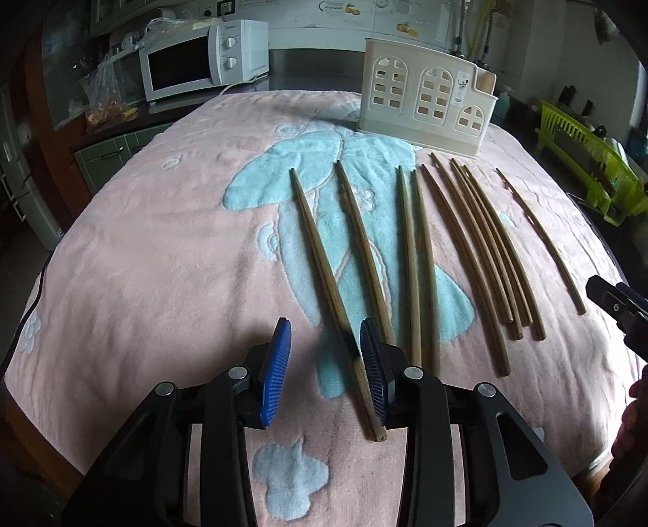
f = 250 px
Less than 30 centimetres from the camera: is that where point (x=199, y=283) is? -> Yes
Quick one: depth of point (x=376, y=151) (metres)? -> 0.28 metres
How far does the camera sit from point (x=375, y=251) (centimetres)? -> 18 centimetres
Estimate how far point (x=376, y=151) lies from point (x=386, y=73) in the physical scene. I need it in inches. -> 4 inches
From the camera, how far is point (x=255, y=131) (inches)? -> 12 inches
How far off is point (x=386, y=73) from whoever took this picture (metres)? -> 0.25 metres
